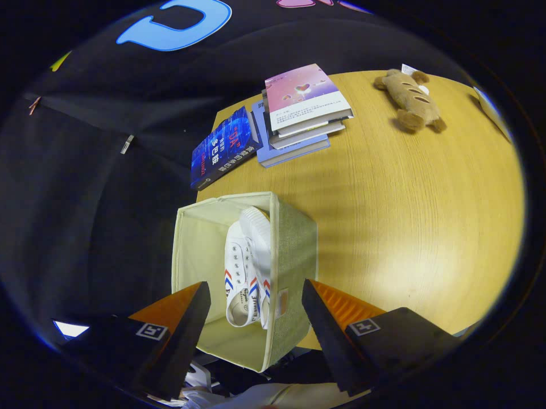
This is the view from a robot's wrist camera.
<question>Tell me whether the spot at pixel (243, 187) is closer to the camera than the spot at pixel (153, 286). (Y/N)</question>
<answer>Y</answer>
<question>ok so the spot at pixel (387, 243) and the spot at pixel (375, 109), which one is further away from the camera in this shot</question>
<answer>the spot at pixel (375, 109)</answer>
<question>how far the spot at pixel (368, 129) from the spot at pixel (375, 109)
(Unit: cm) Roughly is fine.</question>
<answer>around 8 cm</answer>
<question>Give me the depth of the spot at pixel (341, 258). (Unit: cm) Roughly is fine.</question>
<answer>around 31 cm</answer>
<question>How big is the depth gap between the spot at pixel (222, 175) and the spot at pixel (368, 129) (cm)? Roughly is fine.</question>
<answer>around 18 cm</answer>
